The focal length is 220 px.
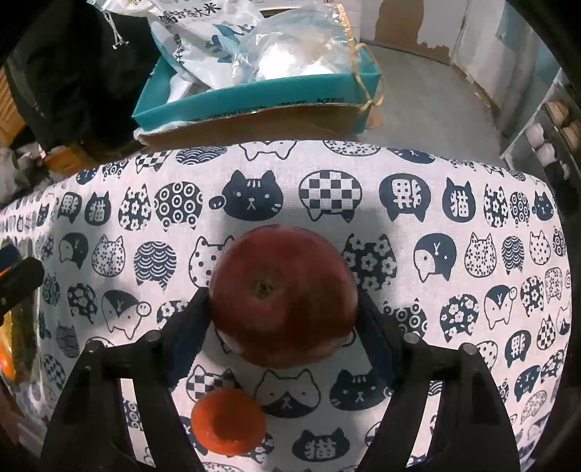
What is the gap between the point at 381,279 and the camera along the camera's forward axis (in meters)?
0.132

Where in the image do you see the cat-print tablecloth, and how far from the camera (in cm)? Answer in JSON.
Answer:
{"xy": [454, 225], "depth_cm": 12.8}

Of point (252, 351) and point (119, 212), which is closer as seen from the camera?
point (252, 351)

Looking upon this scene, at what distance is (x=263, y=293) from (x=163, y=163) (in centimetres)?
13.4

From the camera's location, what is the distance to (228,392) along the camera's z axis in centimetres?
10.3

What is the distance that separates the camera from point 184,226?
0.475ft

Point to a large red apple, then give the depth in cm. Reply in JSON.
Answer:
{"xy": [283, 296], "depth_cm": 8.2}

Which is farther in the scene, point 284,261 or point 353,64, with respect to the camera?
point 353,64

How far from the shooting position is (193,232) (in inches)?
5.67

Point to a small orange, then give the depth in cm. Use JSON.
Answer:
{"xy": [228, 421], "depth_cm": 8.3}

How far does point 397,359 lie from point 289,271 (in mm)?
53

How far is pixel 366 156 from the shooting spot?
0.456 ft

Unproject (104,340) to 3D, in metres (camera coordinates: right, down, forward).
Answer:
(-0.143, 0.085, 0.125)

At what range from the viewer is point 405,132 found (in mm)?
632

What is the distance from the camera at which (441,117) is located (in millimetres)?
659

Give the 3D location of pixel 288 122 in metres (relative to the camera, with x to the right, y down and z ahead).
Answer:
(0.011, -0.158, 0.289)

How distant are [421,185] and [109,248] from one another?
247 mm

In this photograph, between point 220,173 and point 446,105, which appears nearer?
point 220,173

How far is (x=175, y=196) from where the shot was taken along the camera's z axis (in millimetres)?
145

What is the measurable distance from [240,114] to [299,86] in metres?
0.086
